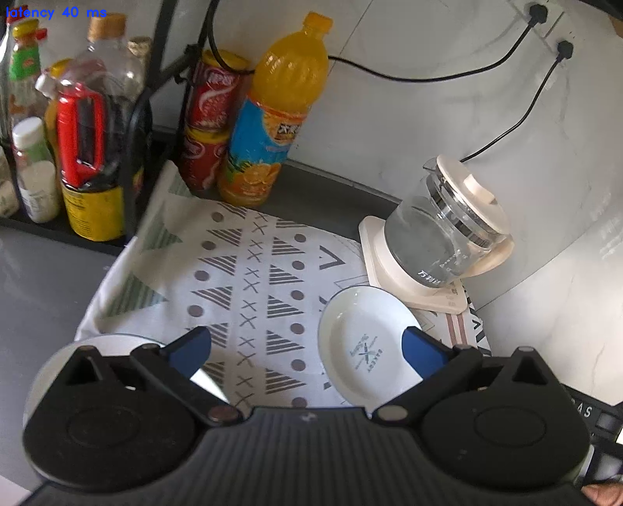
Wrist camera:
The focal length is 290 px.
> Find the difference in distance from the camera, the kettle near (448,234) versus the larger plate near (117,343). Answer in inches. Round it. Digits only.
5
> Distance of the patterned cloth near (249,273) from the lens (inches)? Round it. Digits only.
14
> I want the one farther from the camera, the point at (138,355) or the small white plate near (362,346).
small white plate near (362,346)
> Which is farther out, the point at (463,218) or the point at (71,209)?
point at (463,218)
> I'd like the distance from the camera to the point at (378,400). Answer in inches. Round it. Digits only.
13
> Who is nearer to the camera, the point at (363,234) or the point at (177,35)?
point at (177,35)
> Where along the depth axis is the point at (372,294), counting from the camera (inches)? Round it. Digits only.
15
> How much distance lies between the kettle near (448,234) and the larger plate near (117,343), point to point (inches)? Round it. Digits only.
15
